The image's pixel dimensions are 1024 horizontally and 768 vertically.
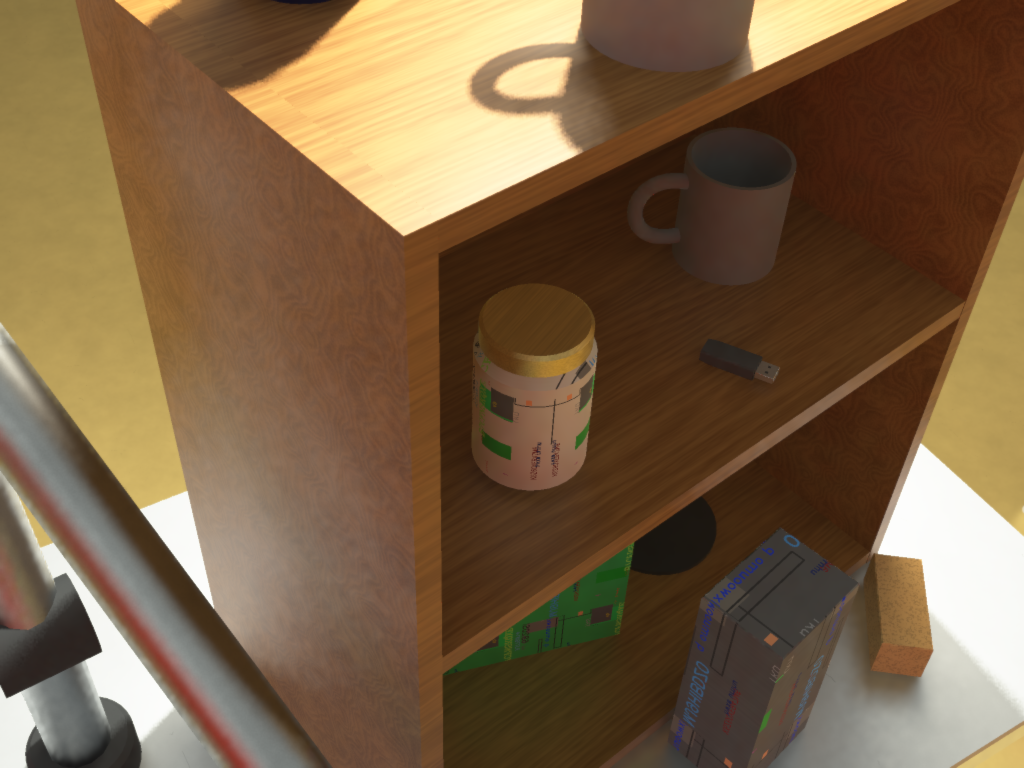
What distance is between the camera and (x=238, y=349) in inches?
23.52

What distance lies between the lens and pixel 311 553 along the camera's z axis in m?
0.651

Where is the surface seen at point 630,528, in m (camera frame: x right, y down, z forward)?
(0.064, 0.078, 0.672)

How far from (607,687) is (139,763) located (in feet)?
1.092

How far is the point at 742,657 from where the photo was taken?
771mm

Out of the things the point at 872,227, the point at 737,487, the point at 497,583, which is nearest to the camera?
the point at 497,583

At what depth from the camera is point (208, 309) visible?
606mm

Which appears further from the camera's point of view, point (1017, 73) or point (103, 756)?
point (103, 756)

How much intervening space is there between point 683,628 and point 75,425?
507 millimetres

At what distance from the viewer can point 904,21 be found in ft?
1.828

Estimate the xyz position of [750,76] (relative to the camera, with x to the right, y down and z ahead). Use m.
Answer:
(0.096, -0.123, 0.500)

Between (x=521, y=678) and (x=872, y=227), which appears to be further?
(x=521, y=678)

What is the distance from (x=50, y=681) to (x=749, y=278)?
0.507 m

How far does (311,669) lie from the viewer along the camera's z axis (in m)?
0.753

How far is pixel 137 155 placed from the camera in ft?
1.927

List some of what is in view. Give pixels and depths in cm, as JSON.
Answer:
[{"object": "USB stick", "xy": [737, 361], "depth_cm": 75.6}, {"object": "jar", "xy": [532, 386], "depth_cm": 62.8}]

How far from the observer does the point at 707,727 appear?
84.3 centimetres

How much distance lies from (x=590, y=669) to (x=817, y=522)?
0.792ft
